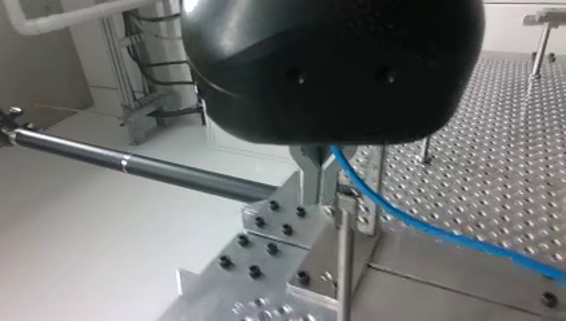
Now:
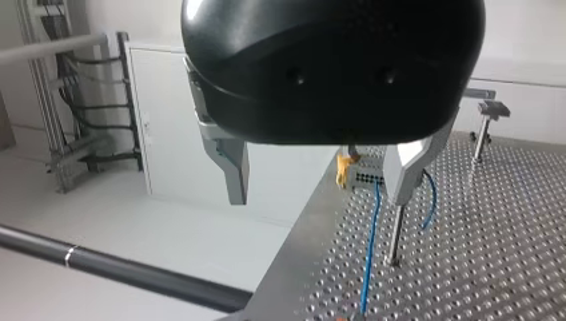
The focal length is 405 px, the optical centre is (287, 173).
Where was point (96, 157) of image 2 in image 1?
[163, 112]
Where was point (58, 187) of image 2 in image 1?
[131, 141]
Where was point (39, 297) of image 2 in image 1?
[117, 233]
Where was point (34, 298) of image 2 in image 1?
[112, 234]
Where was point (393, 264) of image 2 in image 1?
[423, 162]
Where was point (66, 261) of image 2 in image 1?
[123, 167]
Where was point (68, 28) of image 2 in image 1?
out of view
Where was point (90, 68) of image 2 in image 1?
[154, 26]
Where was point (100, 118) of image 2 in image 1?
[165, 74]
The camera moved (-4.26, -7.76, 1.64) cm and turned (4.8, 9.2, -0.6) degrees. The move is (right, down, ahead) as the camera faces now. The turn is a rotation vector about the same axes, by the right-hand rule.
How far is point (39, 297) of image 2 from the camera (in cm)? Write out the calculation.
Match in image 1: (117, 233)
Lens distortion: small
Without the rotation = (117, 233) rotated by (-4.8, -9.2, 0.6) degrees = (29, 273)
Parallax in y = 273 − 297 = -24 px
Pixels from centre = 273 − 173 = 100 px
Depth = (focal length × move down − pixels from centre × move ahead) / parallax = (405 × (-7.76) − 100 × 1.64) / (-24) = (-3142.8 − 164) / (-24) = -3306.8 / (-24) = 137.8 cm
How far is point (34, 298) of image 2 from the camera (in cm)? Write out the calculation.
Match in image 1: (112, 234)
Lens distortion: small
Without the rotation = (112, 234) rotated by (-4.8, -9.2, 0.6) degrees = (23, 274)
Parallax in y = 274 − 298 = -24 px
Pixels from centre = 274 − 173 = 101 px
Depth = (focal length × move down − pixels from centre × move ahead) / parallax = (405 × (-7.76) − 101 × 1.64) / (-24) = (-3142.8 − 165.64) / (-24) = -3308.44 / (-24) = 137.9 cm
